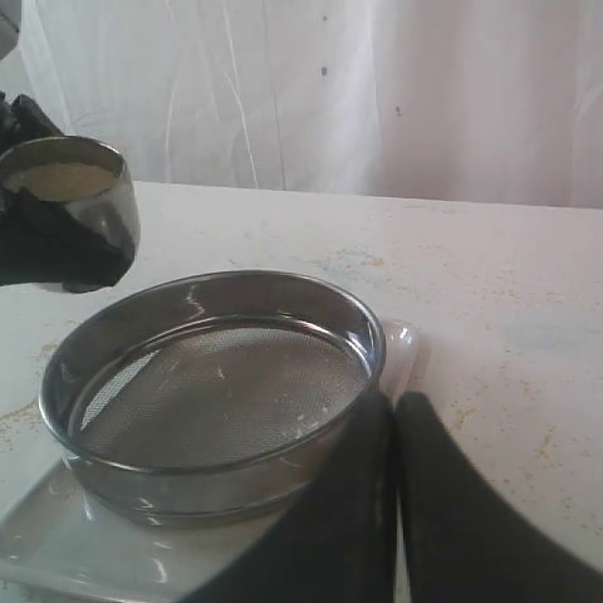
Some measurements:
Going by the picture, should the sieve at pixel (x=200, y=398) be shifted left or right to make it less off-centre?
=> Right.
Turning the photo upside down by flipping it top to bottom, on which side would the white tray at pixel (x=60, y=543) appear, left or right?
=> Left.
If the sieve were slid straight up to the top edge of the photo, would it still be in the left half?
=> Yes.
